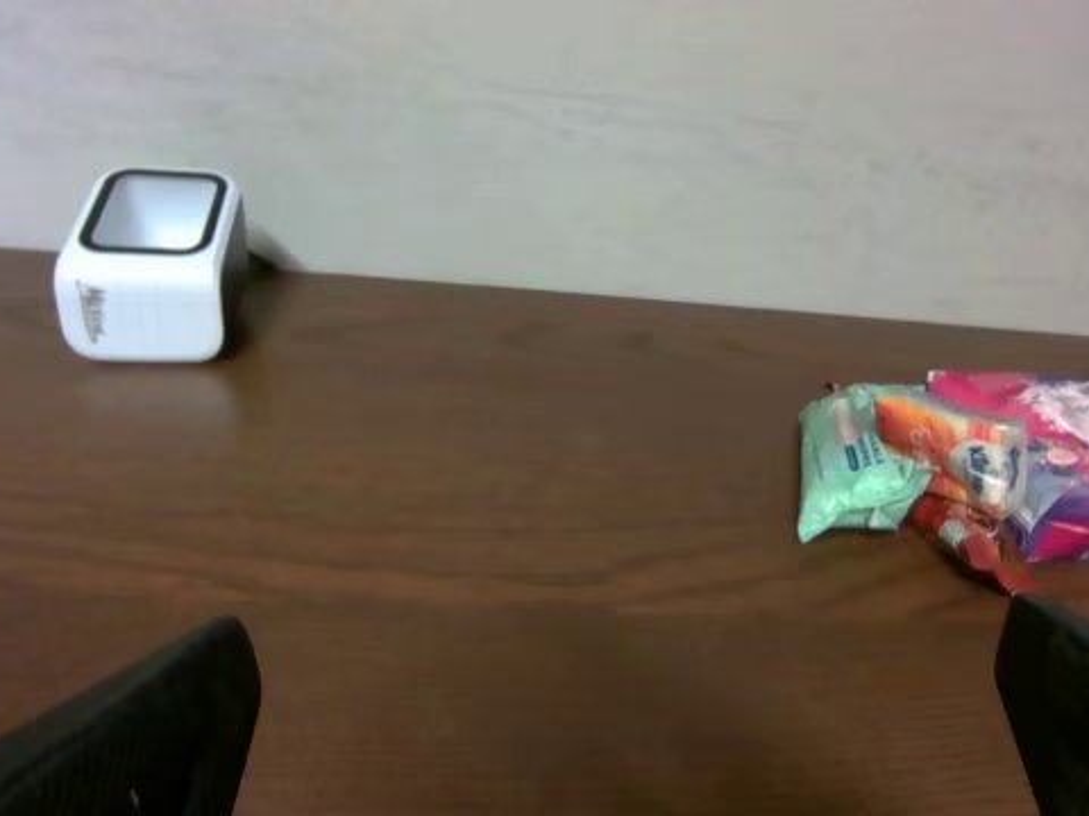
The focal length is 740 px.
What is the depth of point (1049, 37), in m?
0.54
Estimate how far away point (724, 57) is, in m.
0.53
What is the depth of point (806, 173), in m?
0.58
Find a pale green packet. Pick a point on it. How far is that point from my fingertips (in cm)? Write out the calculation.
Where the fingertips would meet: pixel (609, 675), depth ≈ 9.5 cm
Pale green packet: pixel (867, 483), depth ≈ 37.9 cm
Ahead = object depth - fingertip depth = 37.9 - 9.5 = 28.4 cm
Right of the fingertips ≈ 13.3 cm
Down from the fingertips ≈ 0.6 cm
Total distance = √(ahead² + right² + down²) = √(28.4² + 13.3² + 0.6²) = 31.4 cm
